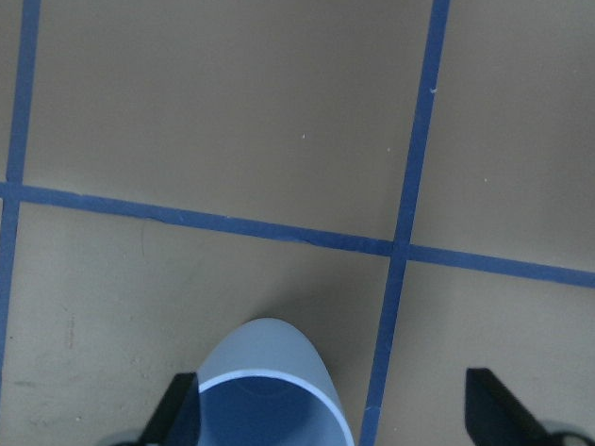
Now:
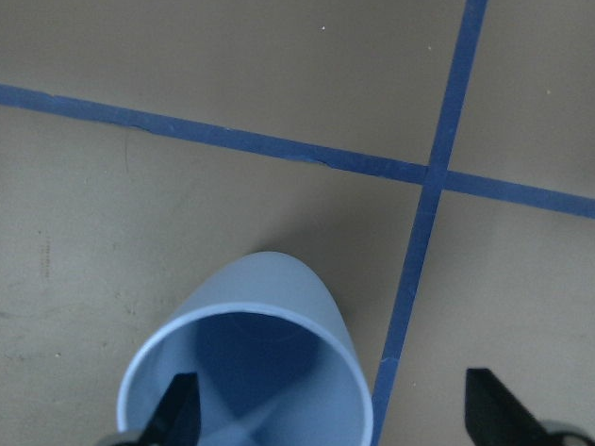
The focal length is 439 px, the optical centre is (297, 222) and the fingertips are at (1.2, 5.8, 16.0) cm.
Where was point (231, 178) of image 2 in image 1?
[231, 257]
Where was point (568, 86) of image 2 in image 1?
[500, 175]
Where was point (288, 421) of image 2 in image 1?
out of view
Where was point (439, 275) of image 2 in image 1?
[410, 332]
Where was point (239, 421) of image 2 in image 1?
out of view
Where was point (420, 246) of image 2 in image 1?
[392, 308]
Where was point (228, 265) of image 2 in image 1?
[231, 332]
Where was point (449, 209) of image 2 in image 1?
[413, 276]
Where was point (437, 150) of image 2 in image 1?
[401, 228]
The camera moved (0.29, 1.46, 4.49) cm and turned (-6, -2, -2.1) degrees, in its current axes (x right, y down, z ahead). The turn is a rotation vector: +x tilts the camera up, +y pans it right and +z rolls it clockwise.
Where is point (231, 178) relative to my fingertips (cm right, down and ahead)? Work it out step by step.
Same point in image 1: (231, 257)
Lens distortion: small
Corrected for the turn = (231, 257) rotated by (6, 2, 2.1) degrees = (246, 209)
Parallax in y = 209 - 178 = 31 px
Pixels from centre = 209 - 222 = -13 px
Depth = (focal length × move down - pixels from centre × move ahead) / parallax = (439 × 1.46 - (-13) × 4.49) / 31 = (640.94 - (-58.37)) / 31 = 699.31 / 31 = 22.6 cm
Right of the camera = (x - centre x) × depth / focal length = (231 - 297) × 22.6 / 439 = -3.4 cm
Down from the camera = (y - centre y) × depth / focal length = (178 - 222) × 22.6 / 439 = -2.3 cm
From the fingertips = (right, down, depth) - fingertips = (-3.4, -2.3, 22.6) - (1.2, 5.8, 16.0) = (-4.6, -8.1, 6.6) cm
Between the fingers? no
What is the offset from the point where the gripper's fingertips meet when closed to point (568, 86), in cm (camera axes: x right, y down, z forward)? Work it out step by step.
Same point in image 1: (500, 175)
Lens distortion: small
Corrected for the turn = (500, 175) rotated by (6, 2, 2.1) degrees = (525, 135)
Parallax in y = 135 - 86 = 49 px
Pixels from centre = 135 - 222 = -87 px
Depth = (focal length × move down - pixels from centre × move ahead) / parallax = (439 × 1.46 - (-87) × 4.49) / 49 = (640.94 - (-390.63)) / 49 = 1031.57 / 49 = 21.1 cm
Right of the camera = (x - centre x) × depth / focal length = (568 - 297) × 21.1 / 439 = 13.0 cm
Down from the camera = (y - centre y) × depth / focal length = (86 - 222) × 21.1 / 439 = -6.5 cm
From the fingertips = (right, down, depth) - fingertips = (13.0, -6.5, 21.1) - (1.2, 5.8, 16.0) = (11.8, -12.3, 5.1) cm
Between the fingers? no
